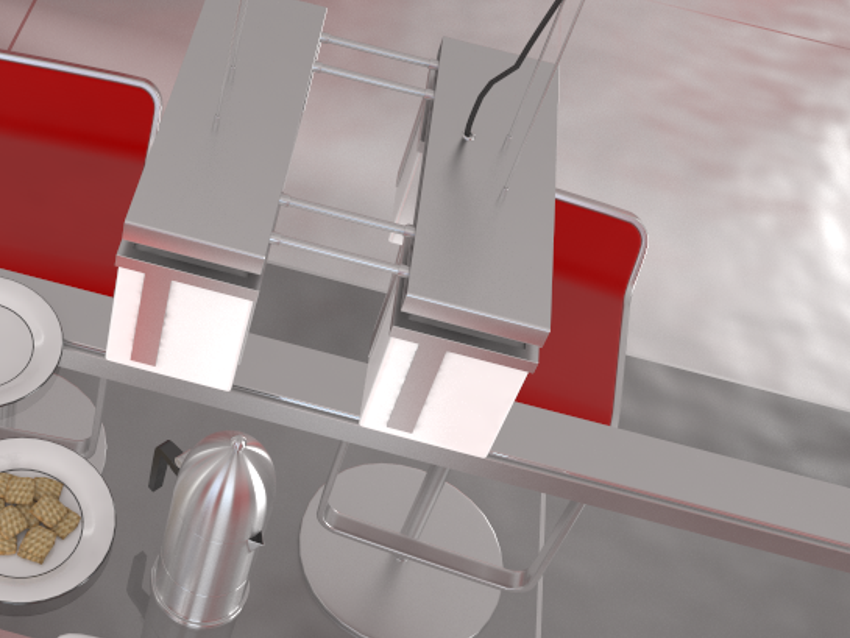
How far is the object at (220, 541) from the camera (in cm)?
147.7
